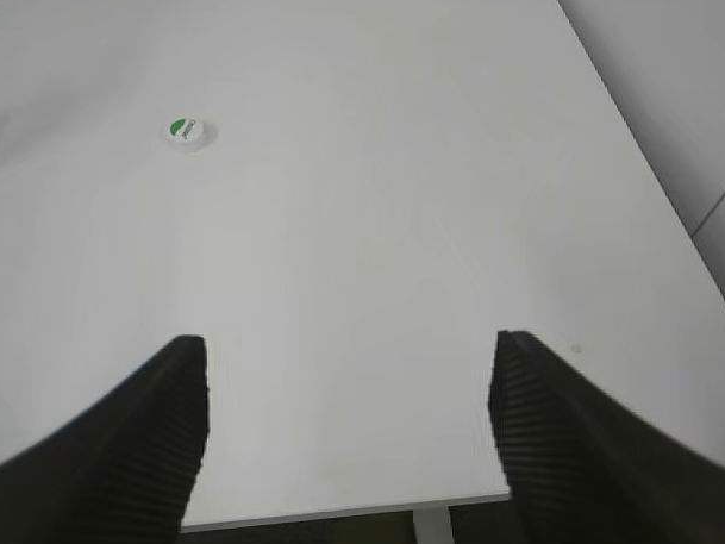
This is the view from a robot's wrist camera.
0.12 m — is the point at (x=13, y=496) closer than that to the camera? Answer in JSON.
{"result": true}

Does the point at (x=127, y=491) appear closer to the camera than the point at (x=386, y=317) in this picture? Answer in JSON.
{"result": true}

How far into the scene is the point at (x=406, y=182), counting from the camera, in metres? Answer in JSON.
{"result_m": 0.416}

